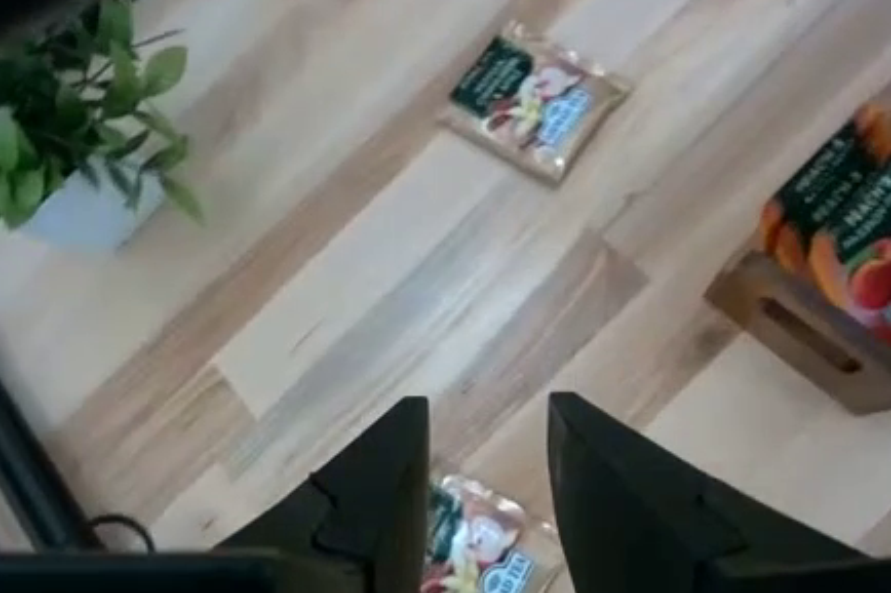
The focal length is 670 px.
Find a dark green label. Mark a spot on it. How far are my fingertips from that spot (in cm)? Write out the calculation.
Where the fingertips would meet: pixel (492, 428), depth ≈ 11.0 cm
Dark green label: pixel (493, 78), depth ≈ 34.1 cm
Ahead = object depth - fingertip depth = 34.1 - 11.0 = 23.1 cm
Right of the fingertips ≈ 2.2 cm
Down from the fingertips ≈ -13.9 cm
Straight-line distance = √(ahead² + right² + down²) = √(23.1² + 2.2² + (-13.9)²) = 27.0 cm
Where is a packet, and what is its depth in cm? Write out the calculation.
Pixel: (534, 97)
Opposite edges: (471, 68), (592, 134)
Apparent span = √((592 - 471)² + (134 - 68)²) = 138 px
Real span ≈ 7.3 cm
Depth = focal length · real span / apparent span = 670 · 7.3 / 138 = 35.4 cm
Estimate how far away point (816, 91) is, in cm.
30.3
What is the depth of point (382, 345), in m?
0.330
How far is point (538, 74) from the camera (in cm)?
33.6
